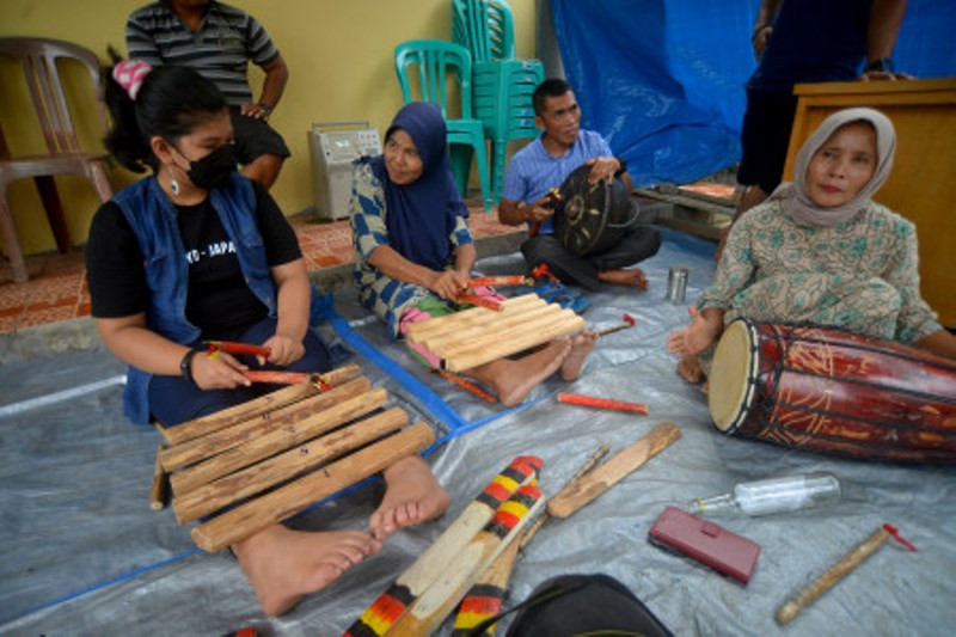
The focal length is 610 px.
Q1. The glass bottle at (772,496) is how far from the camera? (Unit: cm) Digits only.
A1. 105.8

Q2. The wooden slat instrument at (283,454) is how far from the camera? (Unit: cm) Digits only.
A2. 102.4

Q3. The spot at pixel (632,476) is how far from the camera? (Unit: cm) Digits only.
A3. 113.9

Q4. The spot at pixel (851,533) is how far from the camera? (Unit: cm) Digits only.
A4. 100.7

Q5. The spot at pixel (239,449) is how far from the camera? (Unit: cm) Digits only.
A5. 102.2

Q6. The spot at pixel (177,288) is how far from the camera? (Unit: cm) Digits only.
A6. 117.4

